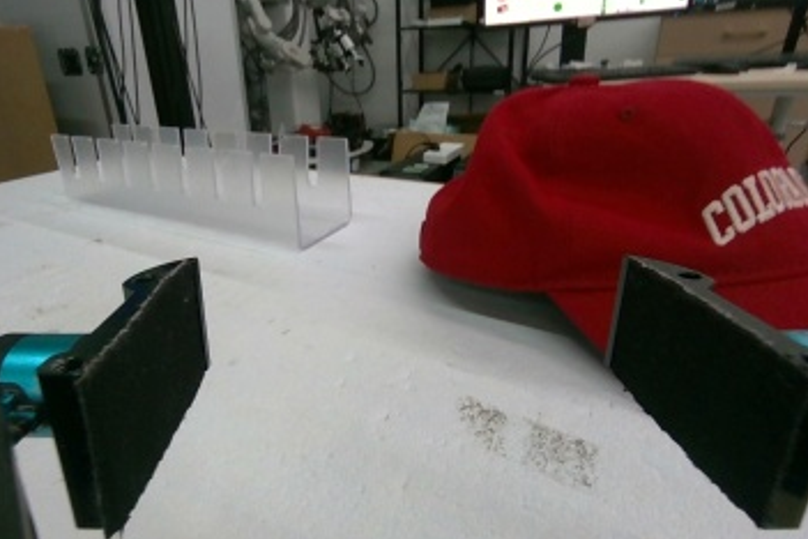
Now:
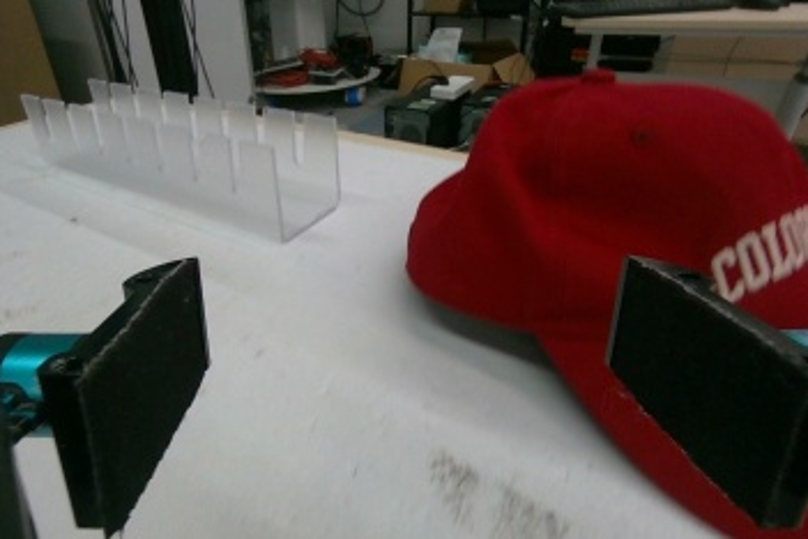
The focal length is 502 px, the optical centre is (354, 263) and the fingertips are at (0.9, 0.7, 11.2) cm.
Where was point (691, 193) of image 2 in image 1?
[677, 156]
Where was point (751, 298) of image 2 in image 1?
[742, 238]
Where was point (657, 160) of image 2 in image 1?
[643, 131]
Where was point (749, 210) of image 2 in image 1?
[730, 167]
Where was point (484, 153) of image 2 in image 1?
[488, 143]
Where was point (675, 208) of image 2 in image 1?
[664, 171]
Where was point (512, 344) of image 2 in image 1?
[526, 317]
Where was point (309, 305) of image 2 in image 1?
[330, 295]
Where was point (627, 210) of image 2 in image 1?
[621, 178]
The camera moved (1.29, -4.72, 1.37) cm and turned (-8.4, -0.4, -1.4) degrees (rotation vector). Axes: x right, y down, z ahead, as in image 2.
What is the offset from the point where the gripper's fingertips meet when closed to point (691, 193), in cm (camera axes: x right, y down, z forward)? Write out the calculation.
Match in image 1: (677, 156)
Lens distortion: small
Without the rotation = (677, 156) rotated by (8.4, 0.4, 1.4) degrees = (699, 84)
Parallax in y = 84 − 193 = -109 px
Pixels from centre = 84 − 263 = -179 px
Depth = (focal length × move down − pixels from centre × move ahead) / parallax = (502 × (-4.72) − (-179) × 1.37) / (-109) = (-2369.44 − (-245.23)) / (-109) = -2124.21 / (-109) = 19.5 cm
Right of the camera ≈ 13.3 cm
Down from the camera ≈ -2.8 cm
From the fingertips = (right, down, depth) − fingertips = (13.3, -2.8, 19.5) − (0.9, 0.7, 11.2) = (12.4, -3.5, 8.3) cm
Between the fingers? no
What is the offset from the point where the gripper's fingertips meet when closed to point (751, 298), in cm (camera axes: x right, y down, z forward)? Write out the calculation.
Match in image 1: (742, 238)
Lens distortion: small
Without the rotation = (742, 238) rotated by (8.4, 0.4, 1.4) degrees = (756, 173)
Parallax in y = 173 − 298 = -125 px
Pixels from centre = 173 − 263 = -90 px
Depth = (focal length × move down − pixels from centre × move ahead) / parallax = (502 × (-4.72) − (-90) × 1.37) / (-125) = (-2369.44 − (-123.3)) / (-125) = -2246.14 / (-125) = 18.0 cm
Right of the camera ≈ 14.4 cm
Down from the camera ≈ 1.2 cm
From the fingertips = (right, down, depth) − fingertips = (14.4, 1.2, 18.0) − (0.9, 0.7, 11.2) = (13.5, 0.5, 6.8) cm
Between the fingers? no
